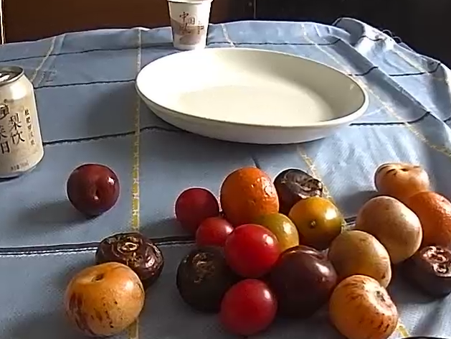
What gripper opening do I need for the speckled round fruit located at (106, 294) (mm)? Approximately 43mm.
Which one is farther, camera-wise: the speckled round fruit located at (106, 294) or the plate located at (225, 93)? The plate, I'd say.
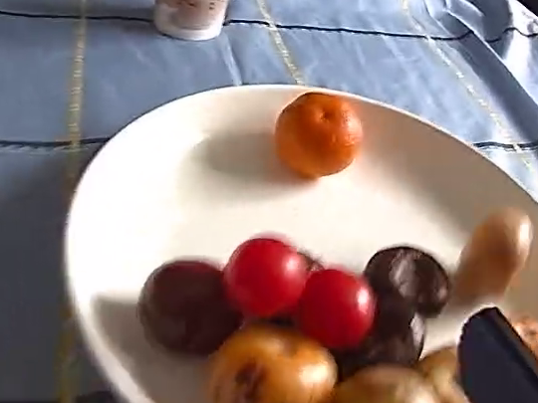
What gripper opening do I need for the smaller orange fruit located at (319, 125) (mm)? Approximately 47mm.
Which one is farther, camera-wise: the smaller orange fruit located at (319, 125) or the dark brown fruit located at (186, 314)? The smaller orange fruit, I'd say.
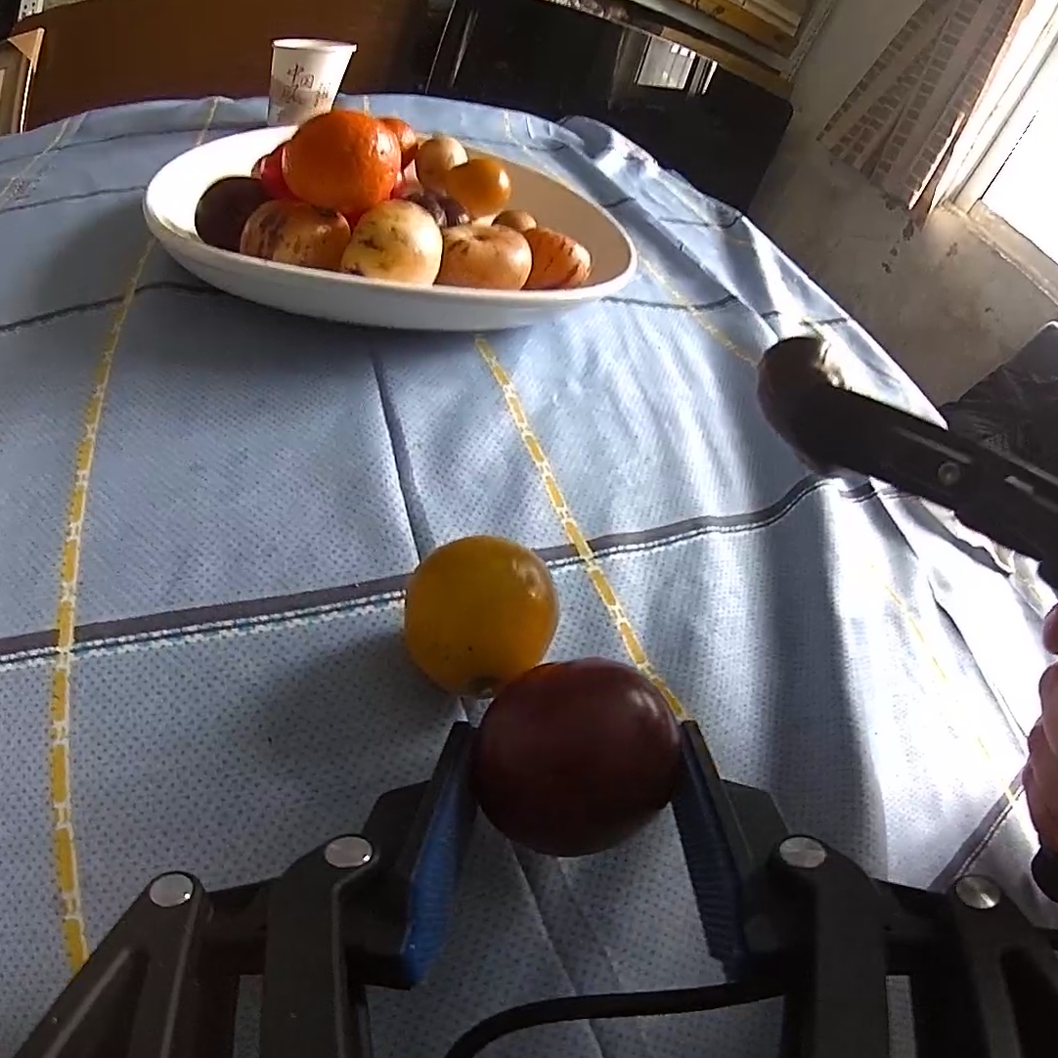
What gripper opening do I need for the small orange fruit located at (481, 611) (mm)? Approximately 34mm.
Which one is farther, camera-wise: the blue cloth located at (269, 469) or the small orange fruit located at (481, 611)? The blue cloth, I'd say.
